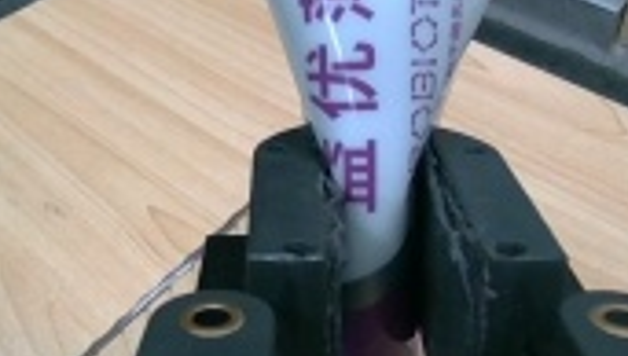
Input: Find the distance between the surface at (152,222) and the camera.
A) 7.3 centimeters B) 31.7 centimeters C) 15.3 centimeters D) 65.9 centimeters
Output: B
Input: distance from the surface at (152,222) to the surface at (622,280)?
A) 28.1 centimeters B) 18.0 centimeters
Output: B
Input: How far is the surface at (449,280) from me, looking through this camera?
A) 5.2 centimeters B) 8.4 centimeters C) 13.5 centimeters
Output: B
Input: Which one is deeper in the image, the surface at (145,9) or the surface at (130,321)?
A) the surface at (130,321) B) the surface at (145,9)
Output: B
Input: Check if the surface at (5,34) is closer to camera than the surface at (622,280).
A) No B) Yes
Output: A
